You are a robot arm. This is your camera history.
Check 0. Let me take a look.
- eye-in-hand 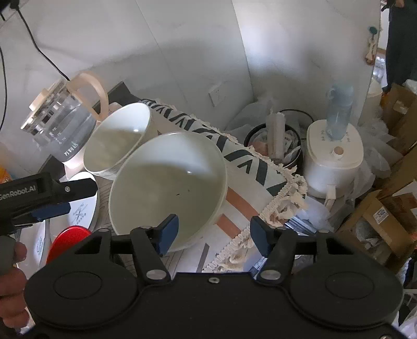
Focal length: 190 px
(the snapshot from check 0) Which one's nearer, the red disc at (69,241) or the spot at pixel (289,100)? The closer one is the red disc at (69,241).
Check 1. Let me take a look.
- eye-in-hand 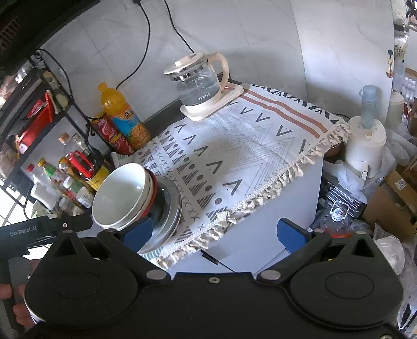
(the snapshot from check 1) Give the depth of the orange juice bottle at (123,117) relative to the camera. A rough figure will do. Approximately 59 cm.
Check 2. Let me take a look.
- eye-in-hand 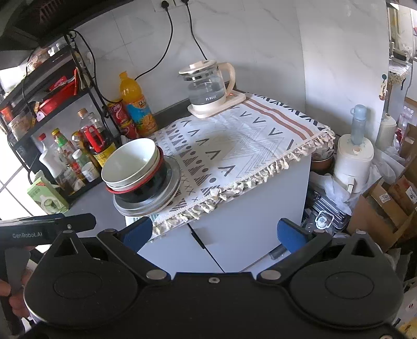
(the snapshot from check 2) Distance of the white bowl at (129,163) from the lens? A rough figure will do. The depth is 48 cm.
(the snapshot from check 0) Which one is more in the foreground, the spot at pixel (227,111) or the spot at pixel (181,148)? It looks like the spot at pixel (181,148) is nearer.
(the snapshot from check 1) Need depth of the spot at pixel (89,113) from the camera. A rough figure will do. Somewhere near 59 cm.
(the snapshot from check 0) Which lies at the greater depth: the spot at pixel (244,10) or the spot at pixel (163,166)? My answer is the spot at pixel (244,10).
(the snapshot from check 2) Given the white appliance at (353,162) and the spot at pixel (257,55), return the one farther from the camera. The spot at pixel (257,55), it's more distant.
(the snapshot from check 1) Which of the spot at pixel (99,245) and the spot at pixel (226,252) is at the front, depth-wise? The spot at pixel (99,245) is closer to the camera.
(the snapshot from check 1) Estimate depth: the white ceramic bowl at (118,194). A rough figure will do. I'd estimate 41 cm.
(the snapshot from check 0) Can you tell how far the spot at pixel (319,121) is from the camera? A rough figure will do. Approximately 59 cm.
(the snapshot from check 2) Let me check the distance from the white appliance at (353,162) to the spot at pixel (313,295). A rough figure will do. Around 93 cm, point to point.
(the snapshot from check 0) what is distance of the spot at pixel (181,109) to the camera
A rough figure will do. 73 cm, roughly.
